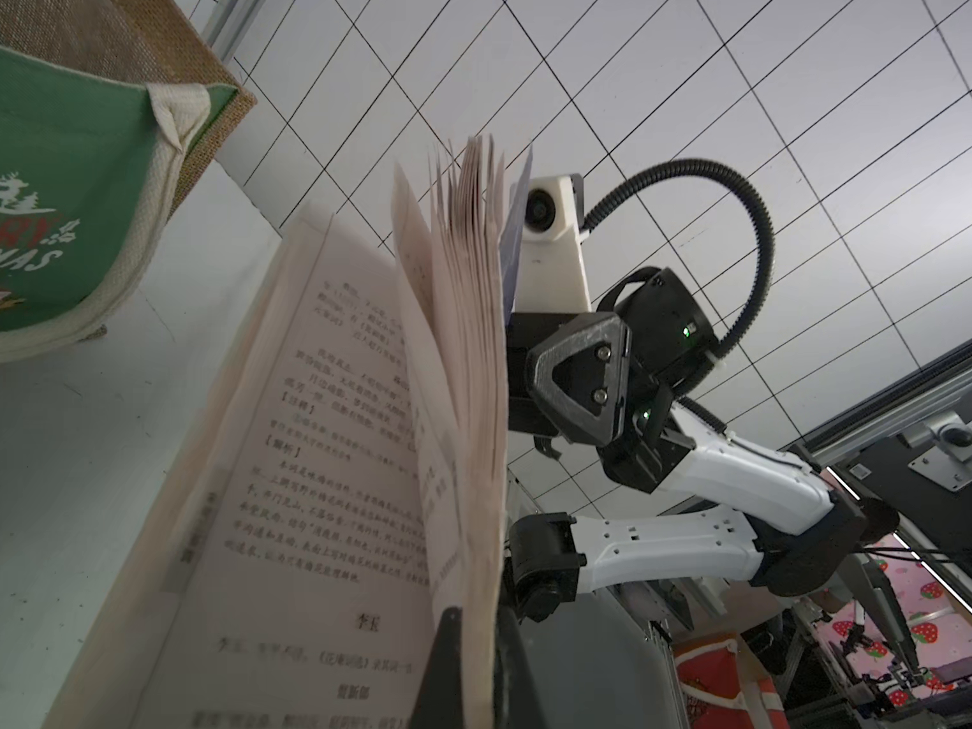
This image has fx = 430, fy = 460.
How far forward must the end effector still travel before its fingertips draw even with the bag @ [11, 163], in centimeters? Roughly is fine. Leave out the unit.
14
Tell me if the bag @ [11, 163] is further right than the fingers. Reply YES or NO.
NO.
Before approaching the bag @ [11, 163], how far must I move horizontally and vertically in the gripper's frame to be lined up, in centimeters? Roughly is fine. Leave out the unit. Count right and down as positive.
-19, -8
